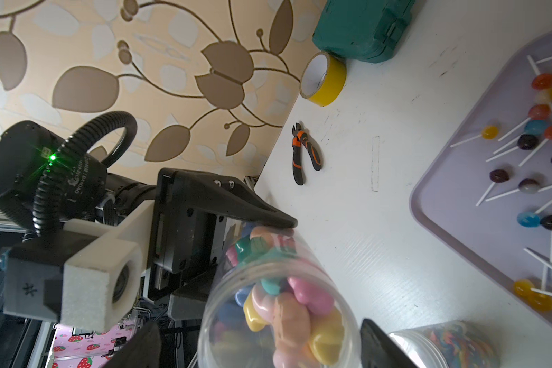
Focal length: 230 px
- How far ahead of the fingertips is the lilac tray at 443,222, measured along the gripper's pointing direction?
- 7.3 inches
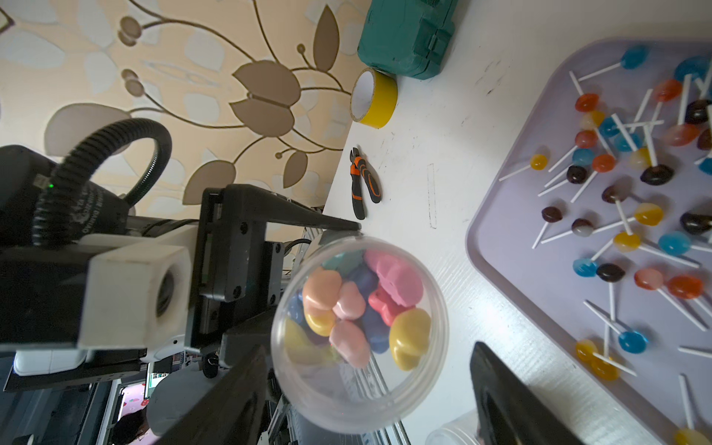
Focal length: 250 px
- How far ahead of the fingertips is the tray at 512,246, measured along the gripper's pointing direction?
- 6.3 inches
